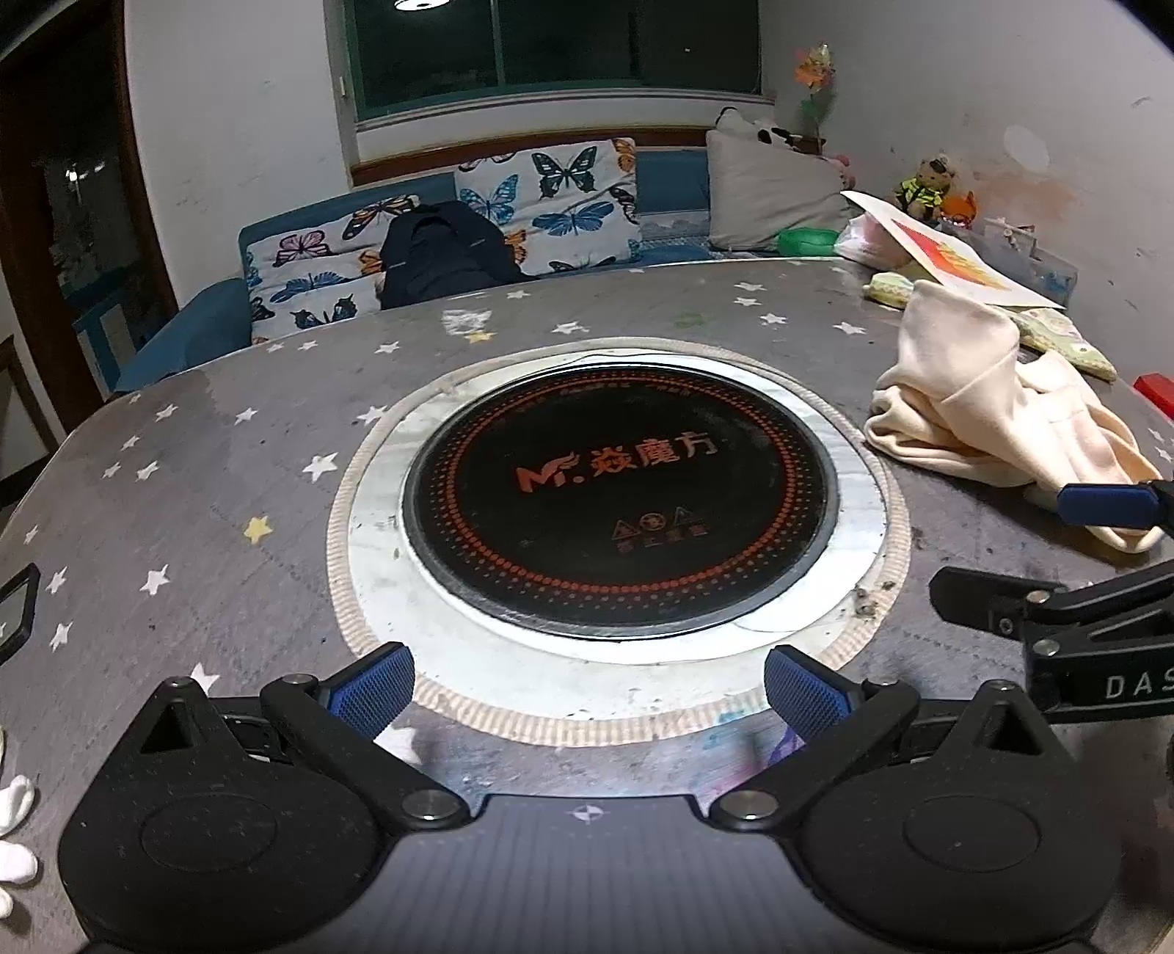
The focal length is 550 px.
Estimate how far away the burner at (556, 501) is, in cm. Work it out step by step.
Real span ≈ 23.3 cm
Edges: (404, 501), (836, 501)
Span in pixels = 836 - 404 = 432 px
Distance = focal length × real span / span in pixels = 550 × 23.3 / 432 = 29.7 cm
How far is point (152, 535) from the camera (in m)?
0.28
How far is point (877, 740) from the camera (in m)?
0.07
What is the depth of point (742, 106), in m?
2.12
